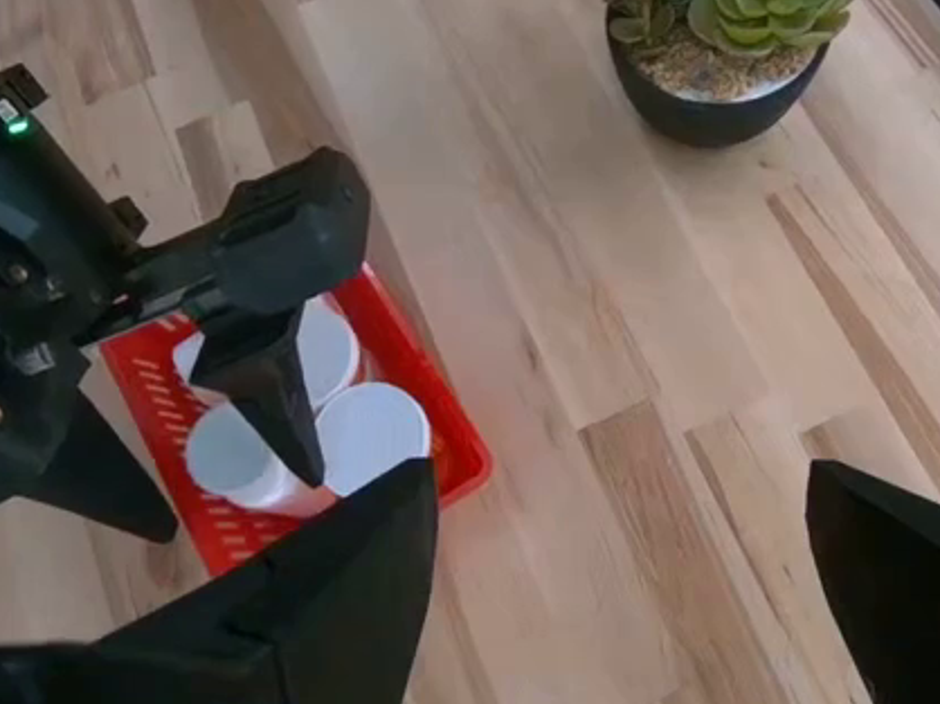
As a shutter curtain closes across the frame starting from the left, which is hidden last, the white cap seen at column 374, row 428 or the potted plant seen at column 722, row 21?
the potted plant
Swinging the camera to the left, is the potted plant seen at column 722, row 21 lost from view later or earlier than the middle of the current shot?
earlier
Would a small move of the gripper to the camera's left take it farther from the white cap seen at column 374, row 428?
no
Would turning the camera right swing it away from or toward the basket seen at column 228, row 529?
away from
